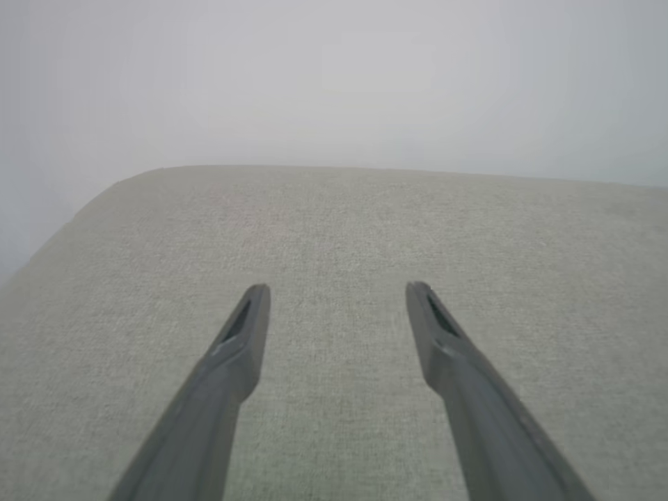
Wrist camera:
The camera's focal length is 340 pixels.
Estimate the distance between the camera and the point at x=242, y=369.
Approximately 0.079 m.
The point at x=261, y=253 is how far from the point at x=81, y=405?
Approximately 0.147 m.
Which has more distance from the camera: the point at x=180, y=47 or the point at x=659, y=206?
The point at x=180, y=47.
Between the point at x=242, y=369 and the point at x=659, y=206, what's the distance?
Approximately 0.473 m.
